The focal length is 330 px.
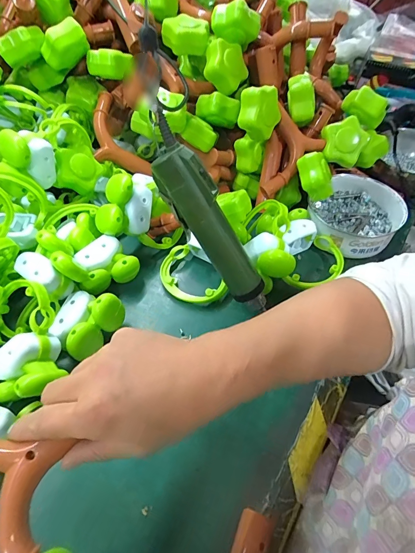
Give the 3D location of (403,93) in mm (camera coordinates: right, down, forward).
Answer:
(404, -378, 689)

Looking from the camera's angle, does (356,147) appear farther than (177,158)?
Yes

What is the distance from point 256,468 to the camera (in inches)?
13.57

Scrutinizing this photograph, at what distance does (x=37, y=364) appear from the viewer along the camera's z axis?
1.110ft

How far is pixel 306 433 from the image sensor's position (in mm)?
360

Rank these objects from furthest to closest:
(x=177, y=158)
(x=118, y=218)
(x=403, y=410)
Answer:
(x=118, y=218) > (x=177, y=158) > (x=403, y=410)

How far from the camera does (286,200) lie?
53.8cm

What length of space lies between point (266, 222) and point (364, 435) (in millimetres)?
318

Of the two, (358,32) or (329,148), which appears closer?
(329,148)

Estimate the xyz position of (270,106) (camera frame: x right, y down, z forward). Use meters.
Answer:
(0.085, -0.229, 0.449)

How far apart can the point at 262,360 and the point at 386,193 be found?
0.424 meters

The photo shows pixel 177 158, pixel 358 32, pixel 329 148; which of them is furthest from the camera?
pixel 358 32

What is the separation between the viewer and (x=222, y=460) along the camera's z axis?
34.8 centimetres

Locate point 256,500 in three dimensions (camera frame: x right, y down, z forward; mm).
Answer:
(49, 223, 332)

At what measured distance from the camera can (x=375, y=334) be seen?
28.2 centimetres

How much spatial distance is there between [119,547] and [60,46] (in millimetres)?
584

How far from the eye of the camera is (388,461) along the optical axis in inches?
8.22

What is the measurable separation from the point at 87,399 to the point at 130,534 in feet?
0.629

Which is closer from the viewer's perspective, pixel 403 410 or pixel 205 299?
pixel 403 410

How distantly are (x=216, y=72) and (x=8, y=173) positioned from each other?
309mm

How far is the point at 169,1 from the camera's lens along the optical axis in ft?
1.578

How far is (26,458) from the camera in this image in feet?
0.736

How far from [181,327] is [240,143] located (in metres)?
0.294
